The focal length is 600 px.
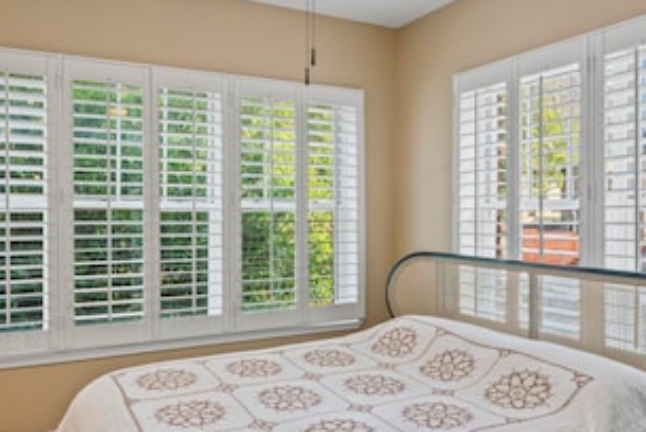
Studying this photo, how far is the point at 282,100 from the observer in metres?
3.96

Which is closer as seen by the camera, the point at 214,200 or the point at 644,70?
the point at 644,70

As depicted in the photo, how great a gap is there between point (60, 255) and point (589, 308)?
273 centimetres

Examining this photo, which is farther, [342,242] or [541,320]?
[342,242]

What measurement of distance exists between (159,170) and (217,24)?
101 cm

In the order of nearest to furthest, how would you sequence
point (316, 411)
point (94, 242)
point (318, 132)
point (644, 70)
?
point (316, 411)
point (644, 70)
point (94, 242)
point (318, 132)

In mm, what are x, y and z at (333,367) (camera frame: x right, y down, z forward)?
(43, 708, 2834)

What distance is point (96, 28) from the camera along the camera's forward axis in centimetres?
339

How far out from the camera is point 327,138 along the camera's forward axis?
4.15m

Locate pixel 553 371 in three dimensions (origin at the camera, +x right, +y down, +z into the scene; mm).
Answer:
(901, 611, 2419)

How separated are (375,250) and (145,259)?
1.69 m

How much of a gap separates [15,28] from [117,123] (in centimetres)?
73

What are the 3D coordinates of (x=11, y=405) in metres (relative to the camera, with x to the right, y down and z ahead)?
(-1.69, 1.03, 3.21)

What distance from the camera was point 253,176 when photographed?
3.86m

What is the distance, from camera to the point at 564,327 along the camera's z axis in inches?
117

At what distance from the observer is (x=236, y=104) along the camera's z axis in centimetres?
378

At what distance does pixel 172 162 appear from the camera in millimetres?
3586

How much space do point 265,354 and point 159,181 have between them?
127 cm

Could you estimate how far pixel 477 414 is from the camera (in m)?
2.25

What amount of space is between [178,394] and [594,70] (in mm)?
2457

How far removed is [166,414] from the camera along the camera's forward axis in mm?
2169

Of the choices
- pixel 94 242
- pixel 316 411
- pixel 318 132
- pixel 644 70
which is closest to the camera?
pixel 316 411

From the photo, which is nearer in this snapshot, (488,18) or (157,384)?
(157,384)
